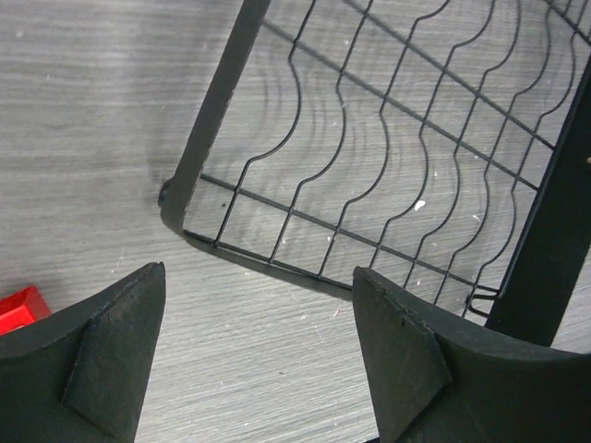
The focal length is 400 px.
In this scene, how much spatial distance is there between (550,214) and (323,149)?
219mm

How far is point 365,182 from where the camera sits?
28.8 cm

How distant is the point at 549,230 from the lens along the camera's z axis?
353mm

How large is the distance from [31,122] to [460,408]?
0.22 meters

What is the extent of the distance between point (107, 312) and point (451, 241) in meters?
0.30

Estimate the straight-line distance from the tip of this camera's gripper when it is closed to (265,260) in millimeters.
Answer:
113

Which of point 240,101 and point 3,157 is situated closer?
point 3,157

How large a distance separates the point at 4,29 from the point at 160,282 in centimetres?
15.2

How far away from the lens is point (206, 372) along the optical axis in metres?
0.25

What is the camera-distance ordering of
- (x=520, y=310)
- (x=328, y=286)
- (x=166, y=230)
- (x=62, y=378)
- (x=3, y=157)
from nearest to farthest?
(x=62, y=378) < (x=3, y=157) < (x=166, y=230) < (x=328, y=286) < (x=520, y=310)

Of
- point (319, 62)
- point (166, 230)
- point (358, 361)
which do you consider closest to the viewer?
point (166, 230)

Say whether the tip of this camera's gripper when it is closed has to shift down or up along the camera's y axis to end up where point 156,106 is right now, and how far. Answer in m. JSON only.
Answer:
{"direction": "up", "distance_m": 0.083}

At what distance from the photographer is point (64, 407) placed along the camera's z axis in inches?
2.78

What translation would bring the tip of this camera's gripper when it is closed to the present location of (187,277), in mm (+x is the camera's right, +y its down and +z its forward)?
(-51, 15, 90)

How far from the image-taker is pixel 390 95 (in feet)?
0.94

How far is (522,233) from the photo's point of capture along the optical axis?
1.197ft

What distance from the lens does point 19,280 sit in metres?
0.20

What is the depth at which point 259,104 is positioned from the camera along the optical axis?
24.4 cm

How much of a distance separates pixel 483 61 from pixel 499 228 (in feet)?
0.46

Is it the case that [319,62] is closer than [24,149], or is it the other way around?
[24,149]

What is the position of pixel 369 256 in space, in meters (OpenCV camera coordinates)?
(0.054, 0.026, 0.300)

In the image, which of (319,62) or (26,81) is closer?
(26,81)

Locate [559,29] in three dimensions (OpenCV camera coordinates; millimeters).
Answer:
(224, -164, 356)

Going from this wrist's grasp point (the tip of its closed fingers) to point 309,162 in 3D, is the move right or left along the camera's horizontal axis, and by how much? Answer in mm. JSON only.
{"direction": "right", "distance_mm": 23}

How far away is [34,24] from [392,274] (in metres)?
0.28

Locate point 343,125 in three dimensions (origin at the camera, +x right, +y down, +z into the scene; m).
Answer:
(0.030, -0.061, 0.256)

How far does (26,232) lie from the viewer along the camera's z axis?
0.20 m
